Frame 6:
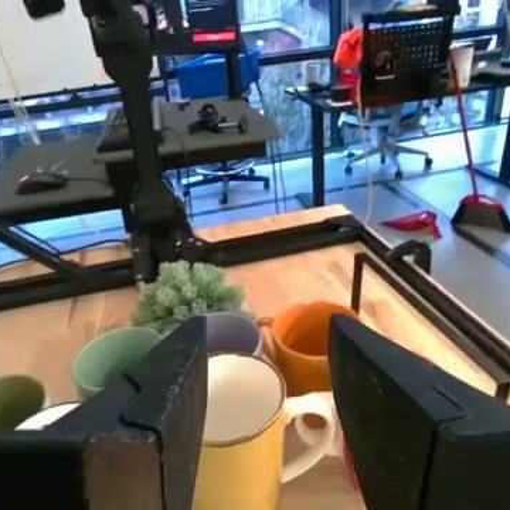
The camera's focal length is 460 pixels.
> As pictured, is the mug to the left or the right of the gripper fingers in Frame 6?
left
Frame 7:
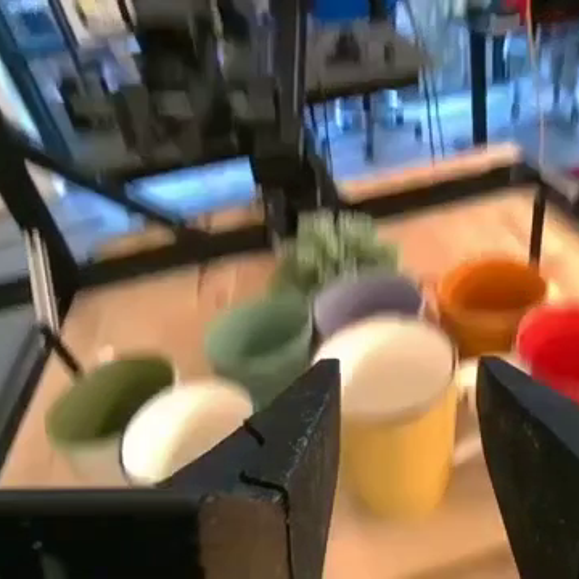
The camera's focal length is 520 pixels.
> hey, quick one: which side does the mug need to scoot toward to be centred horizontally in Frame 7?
left
